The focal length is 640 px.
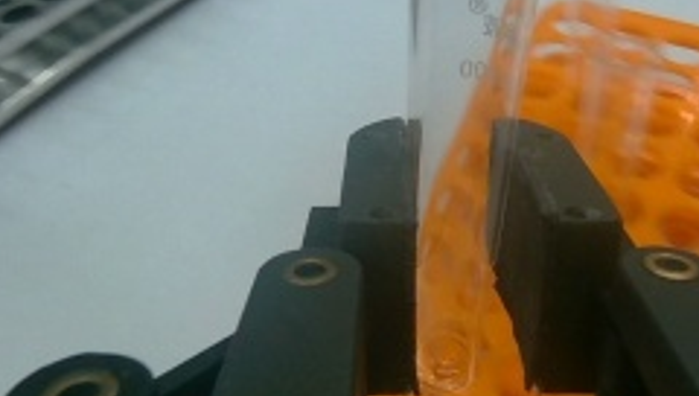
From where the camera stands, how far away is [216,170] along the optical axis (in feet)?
0.97

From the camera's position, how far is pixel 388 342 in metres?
0.08

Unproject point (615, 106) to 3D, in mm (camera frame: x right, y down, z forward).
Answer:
(97, -33, 221)

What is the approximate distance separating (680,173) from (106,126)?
0.26 meters

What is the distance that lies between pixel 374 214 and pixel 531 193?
0.067 ft

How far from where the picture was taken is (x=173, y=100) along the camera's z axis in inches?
13.15

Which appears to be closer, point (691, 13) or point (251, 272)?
point (251, 272)

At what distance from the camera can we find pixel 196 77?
1.134ft

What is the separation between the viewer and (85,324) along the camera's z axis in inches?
9.82

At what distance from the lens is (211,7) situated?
391mm

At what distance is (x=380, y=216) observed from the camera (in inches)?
3.13

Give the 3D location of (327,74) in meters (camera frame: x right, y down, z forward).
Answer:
(-0.011, -0.065, 0.334)

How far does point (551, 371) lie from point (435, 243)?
23 mm

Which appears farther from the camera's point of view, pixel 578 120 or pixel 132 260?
pixel 132 260

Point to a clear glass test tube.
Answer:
(467,50)

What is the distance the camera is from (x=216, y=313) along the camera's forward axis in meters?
0.24

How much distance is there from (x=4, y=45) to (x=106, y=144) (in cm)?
6.5

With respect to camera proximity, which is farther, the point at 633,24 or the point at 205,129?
the point at 205,129
